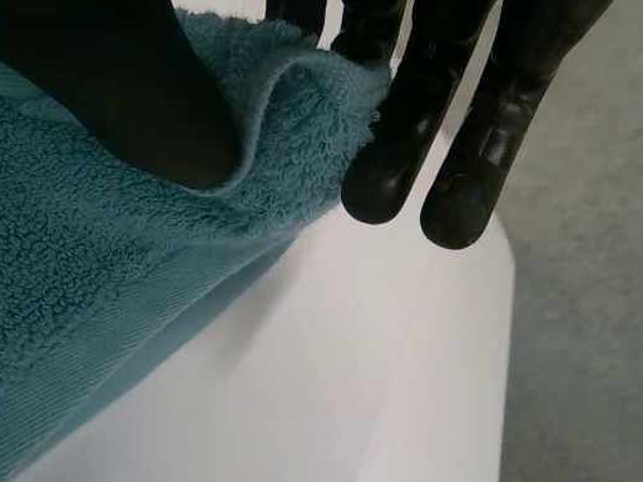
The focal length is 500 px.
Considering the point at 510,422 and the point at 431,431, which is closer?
the point at 431,431

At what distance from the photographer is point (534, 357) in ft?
2.243

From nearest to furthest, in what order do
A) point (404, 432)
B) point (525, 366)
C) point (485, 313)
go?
point (404, 432) < point (485, 313) < point (525, 366)

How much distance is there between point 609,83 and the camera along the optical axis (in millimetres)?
499

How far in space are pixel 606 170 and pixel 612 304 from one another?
0.174m

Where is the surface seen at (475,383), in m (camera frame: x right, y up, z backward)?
(0.121, -0.112, -0.394)

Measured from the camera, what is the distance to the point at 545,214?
58.4 centimetres

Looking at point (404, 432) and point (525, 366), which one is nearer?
point (404, 432)

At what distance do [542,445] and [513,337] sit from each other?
0.202m

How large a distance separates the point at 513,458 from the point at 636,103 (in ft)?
1.836

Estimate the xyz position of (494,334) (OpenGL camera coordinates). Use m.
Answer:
(0.158, -0.086, -0.458)

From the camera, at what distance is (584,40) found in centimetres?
48.9

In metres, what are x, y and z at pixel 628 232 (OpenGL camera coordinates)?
(0.343, 0.010, -0.562)

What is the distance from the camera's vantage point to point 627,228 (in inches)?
22.04

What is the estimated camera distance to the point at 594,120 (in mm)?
521

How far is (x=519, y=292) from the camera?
25.35 inches

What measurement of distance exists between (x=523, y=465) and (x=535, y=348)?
0.772ft

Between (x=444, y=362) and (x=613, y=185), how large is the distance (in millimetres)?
324

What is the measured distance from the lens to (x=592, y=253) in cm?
58.7

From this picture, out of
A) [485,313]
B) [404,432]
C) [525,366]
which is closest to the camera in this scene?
[404,432]

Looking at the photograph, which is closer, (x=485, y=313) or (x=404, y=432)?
(x=404, y=432)

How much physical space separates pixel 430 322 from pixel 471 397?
7.0 centimetres

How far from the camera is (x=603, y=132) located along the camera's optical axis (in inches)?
20.56
